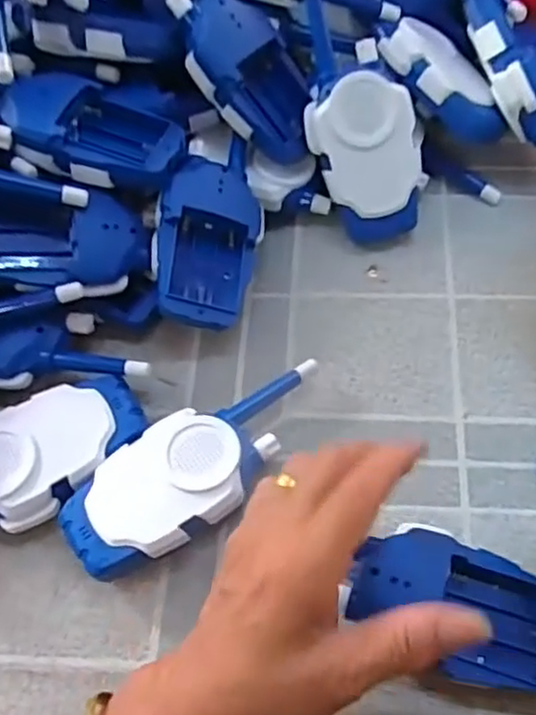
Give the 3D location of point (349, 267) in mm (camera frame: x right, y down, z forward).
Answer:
(56, -61, 442)

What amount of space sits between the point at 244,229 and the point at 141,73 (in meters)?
0.12

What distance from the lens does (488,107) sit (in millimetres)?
425

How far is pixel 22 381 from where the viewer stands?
399 millimetres

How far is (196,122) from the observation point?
439mm

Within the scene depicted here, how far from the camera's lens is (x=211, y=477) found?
344mm

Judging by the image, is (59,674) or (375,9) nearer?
(59,674)

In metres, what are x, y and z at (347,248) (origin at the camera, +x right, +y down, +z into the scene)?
(0.055, -0.075, 0.449)

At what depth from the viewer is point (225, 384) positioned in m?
0.41

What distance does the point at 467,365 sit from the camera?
40.2cm

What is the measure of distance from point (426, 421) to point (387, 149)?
0.17 metres

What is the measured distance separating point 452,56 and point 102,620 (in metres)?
0.41

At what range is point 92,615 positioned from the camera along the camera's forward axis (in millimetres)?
344

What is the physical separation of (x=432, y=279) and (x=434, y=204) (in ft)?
0.20

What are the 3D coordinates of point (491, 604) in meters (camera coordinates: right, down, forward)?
(0.113, 0.125, 0.315)

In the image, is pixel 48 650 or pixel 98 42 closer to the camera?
pixel 48 650

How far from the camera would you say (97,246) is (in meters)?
0.39

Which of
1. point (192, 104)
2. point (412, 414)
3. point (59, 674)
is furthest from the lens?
point (192, 104)

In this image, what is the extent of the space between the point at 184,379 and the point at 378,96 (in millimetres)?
211

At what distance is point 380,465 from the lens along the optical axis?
26.7 centimetres

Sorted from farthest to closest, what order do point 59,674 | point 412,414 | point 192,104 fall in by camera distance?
point 192,104
point 412,414
point 59,674

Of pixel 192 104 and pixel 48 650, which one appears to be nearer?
pixel 48 650

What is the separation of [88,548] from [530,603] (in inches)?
8.93
